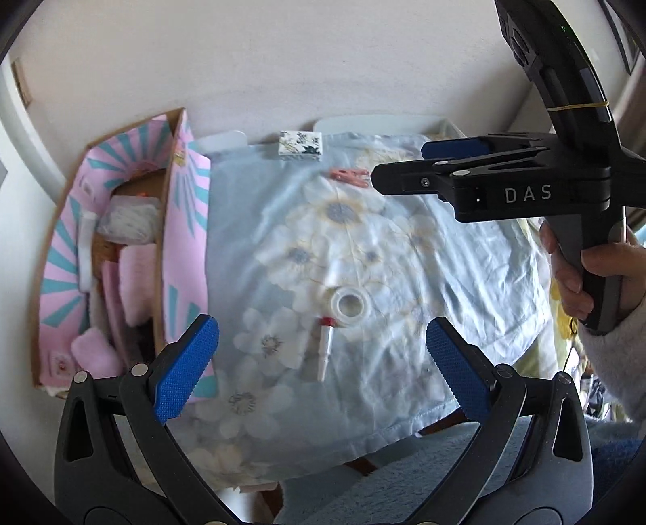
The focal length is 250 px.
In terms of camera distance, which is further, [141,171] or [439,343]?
[141,171]

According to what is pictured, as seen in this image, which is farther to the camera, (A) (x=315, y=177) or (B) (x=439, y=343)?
(A) (x=315, y=177)

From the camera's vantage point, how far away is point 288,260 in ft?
0.871

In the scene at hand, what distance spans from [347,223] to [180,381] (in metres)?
0.251

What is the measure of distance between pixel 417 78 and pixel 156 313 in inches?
16.24

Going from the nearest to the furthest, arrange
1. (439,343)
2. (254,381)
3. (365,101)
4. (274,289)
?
(439,343) < (254,381) < (274,289) < (365,101)

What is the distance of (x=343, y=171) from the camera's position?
328 millimetres

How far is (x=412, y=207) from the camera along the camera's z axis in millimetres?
316

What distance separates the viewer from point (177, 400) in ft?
0.209

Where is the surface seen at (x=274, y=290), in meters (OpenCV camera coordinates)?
(-0.049, 0.040, 0.248)

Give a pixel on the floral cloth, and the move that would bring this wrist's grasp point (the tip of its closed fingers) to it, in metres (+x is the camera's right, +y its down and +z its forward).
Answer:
(424, 283), offset (0.114, 0.001, 0.134)

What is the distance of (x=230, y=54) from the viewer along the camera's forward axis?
0.206 m

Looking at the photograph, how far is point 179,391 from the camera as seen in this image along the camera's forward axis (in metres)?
0.067

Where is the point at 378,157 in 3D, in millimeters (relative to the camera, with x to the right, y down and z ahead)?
(86, -145, 362)

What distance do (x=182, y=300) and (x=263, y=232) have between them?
130 mm

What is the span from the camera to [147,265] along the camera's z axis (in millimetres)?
173

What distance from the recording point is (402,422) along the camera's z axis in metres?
0.188

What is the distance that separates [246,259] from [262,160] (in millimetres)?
160
